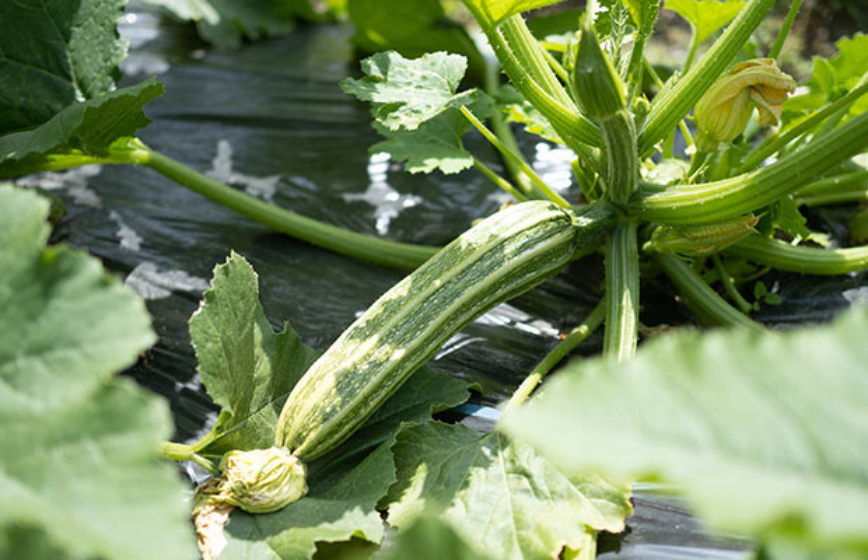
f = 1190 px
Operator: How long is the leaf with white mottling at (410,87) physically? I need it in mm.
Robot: about 78 mm
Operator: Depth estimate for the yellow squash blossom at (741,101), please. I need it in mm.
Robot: about 710 mm
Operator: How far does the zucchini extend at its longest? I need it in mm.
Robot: about 277 mm
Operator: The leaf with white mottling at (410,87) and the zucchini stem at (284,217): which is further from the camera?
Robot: the zucchini stem
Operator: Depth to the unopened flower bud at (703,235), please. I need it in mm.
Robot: about 715 mm
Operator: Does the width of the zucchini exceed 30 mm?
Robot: yes
